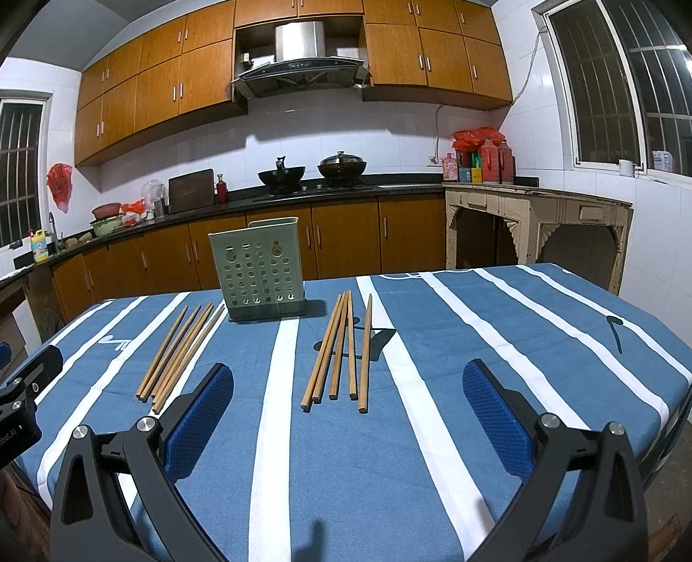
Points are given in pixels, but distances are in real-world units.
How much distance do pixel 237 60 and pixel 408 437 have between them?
2193 mm

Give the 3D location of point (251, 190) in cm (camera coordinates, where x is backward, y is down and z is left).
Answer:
(-194.1, -69.2, 71.6)

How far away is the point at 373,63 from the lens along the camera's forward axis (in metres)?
1.388

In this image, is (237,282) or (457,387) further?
(237,282)

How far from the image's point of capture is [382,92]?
161.2 centimetres

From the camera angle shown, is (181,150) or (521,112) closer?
(521,112)

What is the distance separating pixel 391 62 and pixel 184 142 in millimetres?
1676

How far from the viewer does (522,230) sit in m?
0.816

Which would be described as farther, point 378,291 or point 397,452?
point 378,291

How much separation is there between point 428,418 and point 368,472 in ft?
0.243

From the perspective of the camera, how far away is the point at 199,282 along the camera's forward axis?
5.198 ft

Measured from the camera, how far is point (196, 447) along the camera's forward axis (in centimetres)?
7.1

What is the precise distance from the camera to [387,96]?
168.9 centimetres

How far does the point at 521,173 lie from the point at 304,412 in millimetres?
2205

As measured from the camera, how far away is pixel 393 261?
5.399 ft

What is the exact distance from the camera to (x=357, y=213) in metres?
1.526

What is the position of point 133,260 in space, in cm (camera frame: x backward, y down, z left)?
(-148.1, -14.6, 145.0)

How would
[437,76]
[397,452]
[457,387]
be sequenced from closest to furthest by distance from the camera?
[397,452], [457,387], [437,76]

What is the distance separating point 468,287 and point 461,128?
2.033 meters

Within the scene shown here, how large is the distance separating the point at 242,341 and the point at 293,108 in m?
2.002

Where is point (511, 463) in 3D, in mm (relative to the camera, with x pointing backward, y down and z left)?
(-60, 56, -51)

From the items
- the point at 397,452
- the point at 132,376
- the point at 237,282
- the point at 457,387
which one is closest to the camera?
the point at 397,452

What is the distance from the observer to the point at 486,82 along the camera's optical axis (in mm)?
1444
